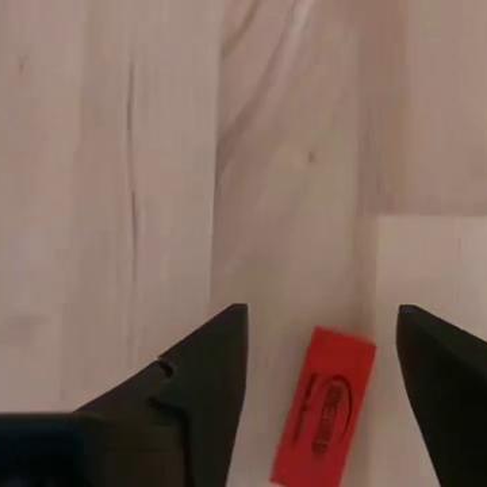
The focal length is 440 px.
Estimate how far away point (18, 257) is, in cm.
13.6
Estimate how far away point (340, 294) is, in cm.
13.5
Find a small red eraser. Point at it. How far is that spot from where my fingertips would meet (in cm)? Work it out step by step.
Where the fingertips would meet: at (329, 320), depth ≈ 10.9 cm
Small red eraser: at (323, 405), depth ≈ 12.8 cm
Ahead = object depth − fingertip depth = 12.8 − 10.9 = 1.9 cm
Right of the fingertips ≈ 0.0 cm
Down from the fingertips ≈ 2.8 cm
Straight-line distance = √(ahead² + right² + down²) = √(1.9² + 0.0² + 2.8²) = 3.4 cm
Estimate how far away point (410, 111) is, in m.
0.141
